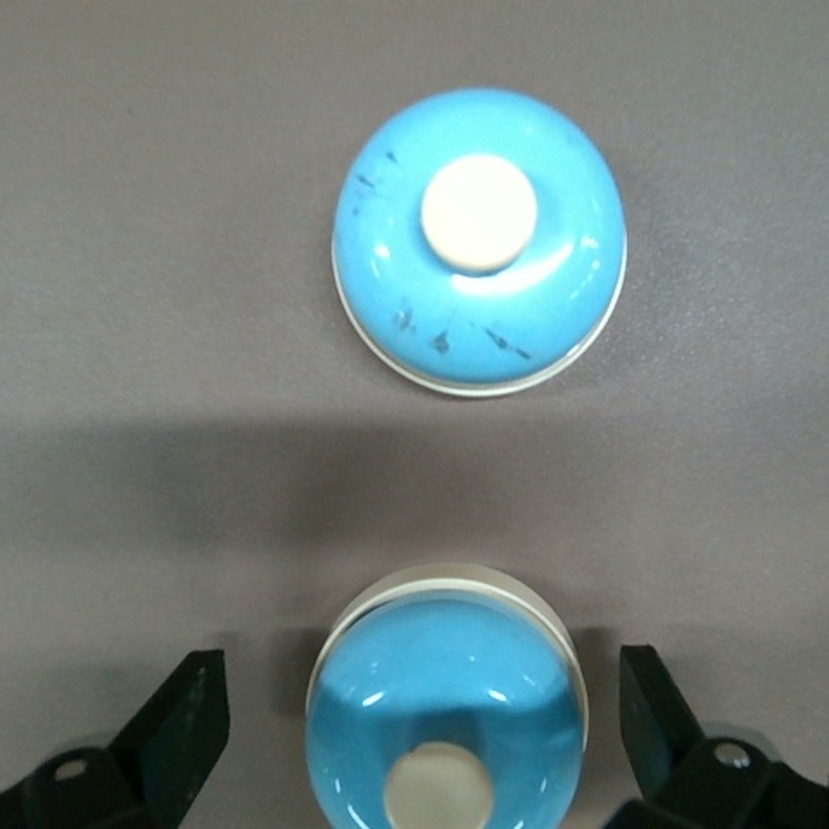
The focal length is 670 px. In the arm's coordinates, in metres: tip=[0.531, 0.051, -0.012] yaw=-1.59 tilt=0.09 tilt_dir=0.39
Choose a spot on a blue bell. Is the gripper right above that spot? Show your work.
Blue bell: at (444, 710)
Spot straight below the gripper: (422, 660)
Offset right in the image ≈ 0.008 m
Offset up in the image ≈ 0.008 m (as if seen from straight overhead; perspective puts the point's pixel below the landing spot)
Image right, in the arm's axes = (cos(yaw), sin(yaw)) = (cos(-1.59), sin(-1.59)) = (-0.019, -1.000)
Image up, in the arm's axes = (-sin(yaw), cos(yaw)) = (1.000, -0.019)
Move = offset right * image right + offset up * image up = 0.008 * (-0.019, -1.000) + 0.008 * (1.000, -0.019) = (0.008, -0.008) m
New position = tip + move = (0.531, 0.051) + (0.008, -0.008) = (0.539, 0.043) m
Distance to move = sqrt(0.008^2 + (-0.008)^2) = 0.011 m
Lined up (within 0.02 m)? 0.011 < 0.02, so yes
